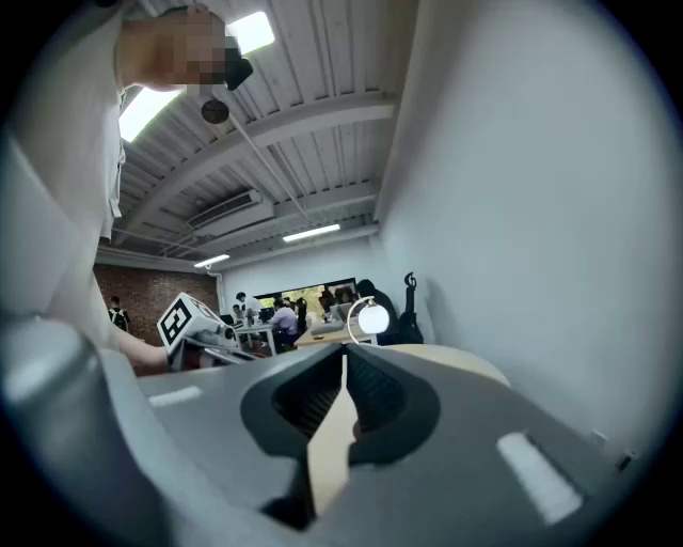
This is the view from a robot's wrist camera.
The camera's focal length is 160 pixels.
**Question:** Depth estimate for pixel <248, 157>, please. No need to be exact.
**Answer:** Around 161 centimetres.

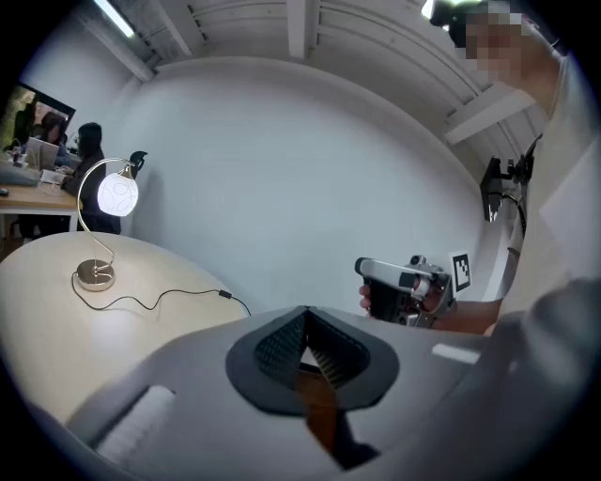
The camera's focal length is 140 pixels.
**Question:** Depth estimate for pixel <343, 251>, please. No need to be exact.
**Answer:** Around 100 centimetres.

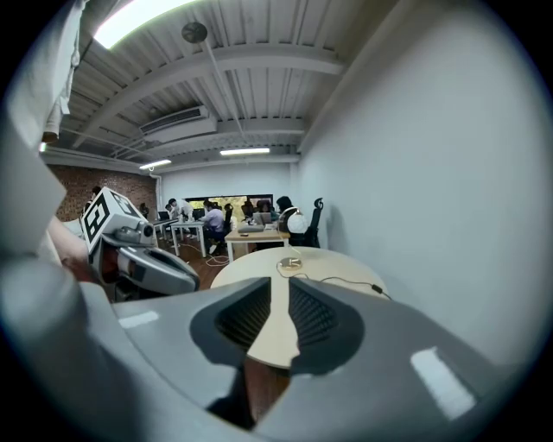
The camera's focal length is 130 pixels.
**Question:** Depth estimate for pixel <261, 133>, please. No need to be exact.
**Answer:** Around 246 centimetres.

